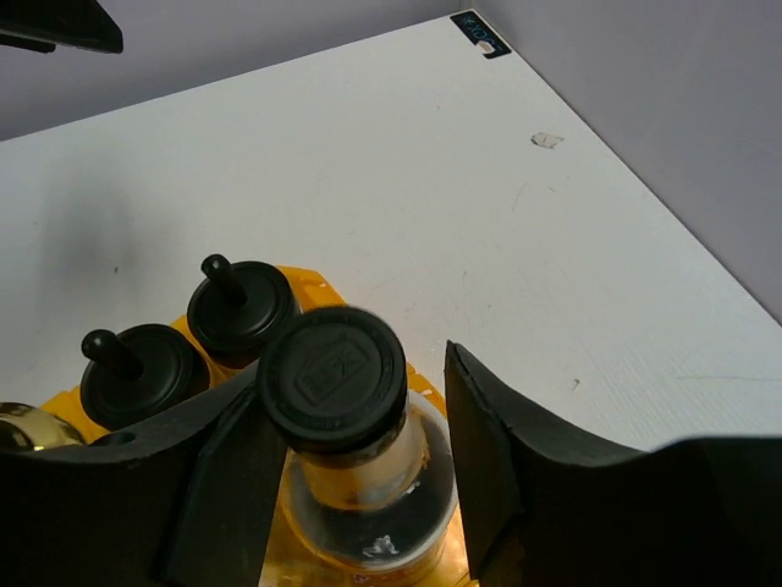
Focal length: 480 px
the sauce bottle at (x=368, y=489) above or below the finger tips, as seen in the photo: Below.
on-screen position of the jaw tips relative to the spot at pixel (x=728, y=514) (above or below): Above.
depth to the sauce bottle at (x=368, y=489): 12.8 cm.
